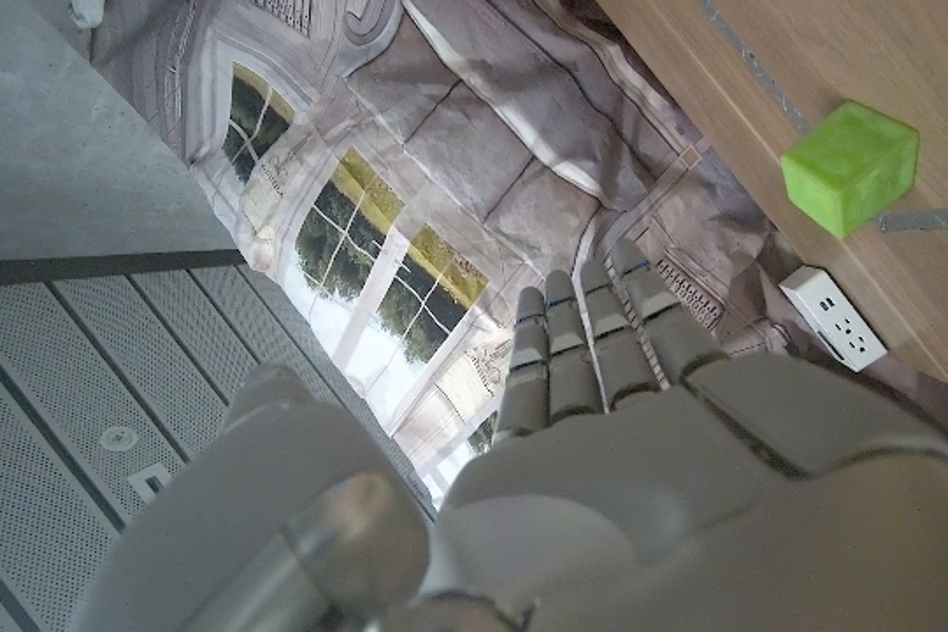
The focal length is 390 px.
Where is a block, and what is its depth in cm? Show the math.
Location: (850, 164)
Edges: (819, 125), (887, 204)
Span in the image = sqrt((887 - 819)^2 + (204 - 125)^2) = 104 px
True span ≈ 7.0 cm
Distance = focal length * true span / span in the image = 390 * 7.0 / 104 = 26.2 cm
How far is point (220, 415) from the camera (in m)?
1.325
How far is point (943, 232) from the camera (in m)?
0.283
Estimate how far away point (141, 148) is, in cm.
115.6
